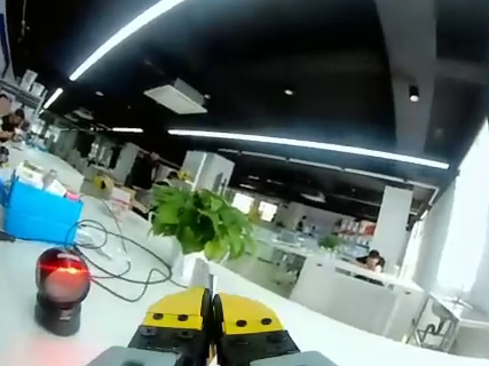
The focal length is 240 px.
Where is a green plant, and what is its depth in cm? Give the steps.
Location: (205, 224)
Edges: (151, 220), (251, 227)
Span in the image = √((251 - 151)² + (227 - 220)²) = 100 px
Real span ≈ 32.5 cm
Distance = focal length · real span / span in the image = 240 · 32.5 / 100 = 78.0 cm
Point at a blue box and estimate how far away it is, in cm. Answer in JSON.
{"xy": [40, 215], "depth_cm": 50.7}
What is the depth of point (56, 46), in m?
3.349
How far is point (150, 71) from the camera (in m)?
3.666
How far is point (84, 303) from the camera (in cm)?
37.1
